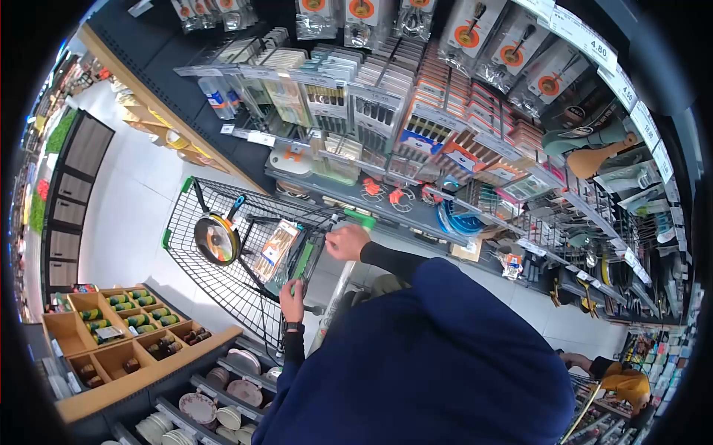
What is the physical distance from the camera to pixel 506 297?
1.632 meters

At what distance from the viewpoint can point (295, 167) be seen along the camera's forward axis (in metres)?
1.179

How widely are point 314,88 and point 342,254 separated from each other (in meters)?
0.411

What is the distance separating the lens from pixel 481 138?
1.195 feet

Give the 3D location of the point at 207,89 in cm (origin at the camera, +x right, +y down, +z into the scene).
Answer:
(-49.0, -45.2, 49.6)

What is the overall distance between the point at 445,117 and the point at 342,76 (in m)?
0.243

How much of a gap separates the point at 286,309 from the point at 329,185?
0.756 m

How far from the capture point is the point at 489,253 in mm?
1449

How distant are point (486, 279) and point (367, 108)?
154.9cm

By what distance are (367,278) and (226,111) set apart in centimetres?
130.0

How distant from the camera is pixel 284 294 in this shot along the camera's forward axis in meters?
0.607

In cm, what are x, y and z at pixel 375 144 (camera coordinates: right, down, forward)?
(4.1, -26.8, 66.7)

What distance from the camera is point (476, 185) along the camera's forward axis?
86.0cm

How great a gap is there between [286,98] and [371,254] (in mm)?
483

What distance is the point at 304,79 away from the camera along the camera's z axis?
1.205 ft

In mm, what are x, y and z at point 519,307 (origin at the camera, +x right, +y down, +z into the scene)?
(1461, 703, 1683)

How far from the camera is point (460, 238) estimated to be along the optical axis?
3.948 feet

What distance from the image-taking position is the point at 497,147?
1.188 feet
